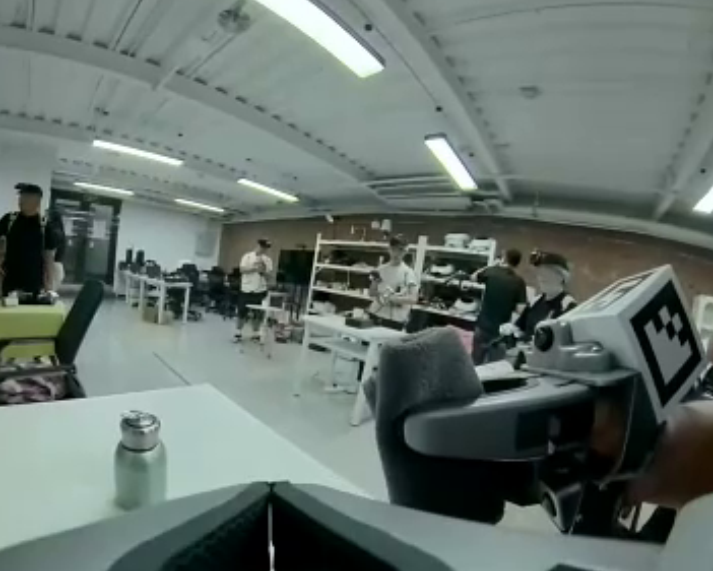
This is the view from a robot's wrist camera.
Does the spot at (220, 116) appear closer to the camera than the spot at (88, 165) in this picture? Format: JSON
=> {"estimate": true}
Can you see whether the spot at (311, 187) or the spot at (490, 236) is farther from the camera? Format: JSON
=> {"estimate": "spot at (311, 187)"}
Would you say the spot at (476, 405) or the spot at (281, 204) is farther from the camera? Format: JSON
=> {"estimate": "spot at (281, 204)"}
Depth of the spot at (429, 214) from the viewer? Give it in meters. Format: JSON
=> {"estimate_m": 4.79}
